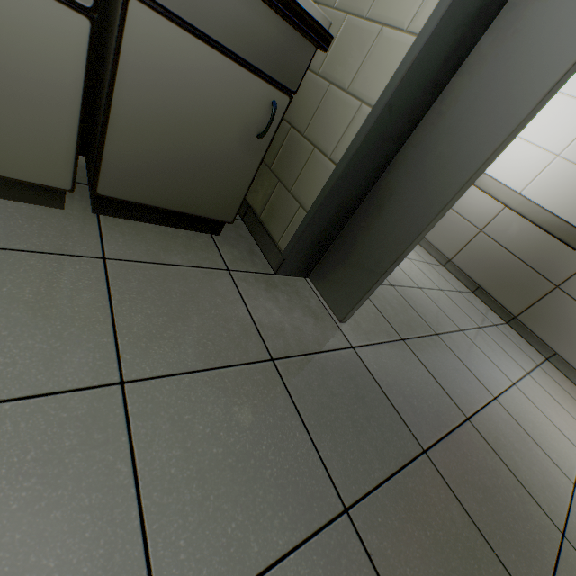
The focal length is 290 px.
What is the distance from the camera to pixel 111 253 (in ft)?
3.49

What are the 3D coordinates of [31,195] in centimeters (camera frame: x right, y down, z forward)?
(-91, -33, 102)

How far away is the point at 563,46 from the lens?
904 mm

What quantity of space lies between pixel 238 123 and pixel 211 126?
0.35ft

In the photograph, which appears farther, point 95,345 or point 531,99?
point 531,99

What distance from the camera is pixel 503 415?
5.54 ft

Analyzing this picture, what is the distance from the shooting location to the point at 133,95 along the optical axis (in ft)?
3.04

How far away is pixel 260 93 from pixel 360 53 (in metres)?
0.49

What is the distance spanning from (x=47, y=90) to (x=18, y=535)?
107 cm

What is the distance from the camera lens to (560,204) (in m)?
3.09

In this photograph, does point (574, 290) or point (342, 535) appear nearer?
point (342, 535)

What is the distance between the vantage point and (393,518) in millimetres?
862

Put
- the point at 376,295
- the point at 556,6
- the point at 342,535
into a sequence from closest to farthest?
1. the point at 342,535
2. the point at 556,6
3. the point at 376,295

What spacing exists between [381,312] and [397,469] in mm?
1006

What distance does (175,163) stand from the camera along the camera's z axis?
1.13 meters

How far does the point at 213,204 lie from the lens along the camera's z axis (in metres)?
1.34

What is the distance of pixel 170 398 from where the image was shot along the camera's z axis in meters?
0.79

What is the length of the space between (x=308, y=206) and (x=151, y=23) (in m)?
0.84

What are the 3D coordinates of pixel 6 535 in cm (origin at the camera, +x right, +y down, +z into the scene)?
(-47, 42, 49)

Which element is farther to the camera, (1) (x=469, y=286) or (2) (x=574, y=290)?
(1) (x=469, y=286)

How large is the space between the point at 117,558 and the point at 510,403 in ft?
7.23

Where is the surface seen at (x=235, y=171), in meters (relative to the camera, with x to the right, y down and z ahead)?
(-0.23, -0.51, 1.27)

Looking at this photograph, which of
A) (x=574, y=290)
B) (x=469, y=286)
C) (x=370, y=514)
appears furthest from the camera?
(x=469, y=286)
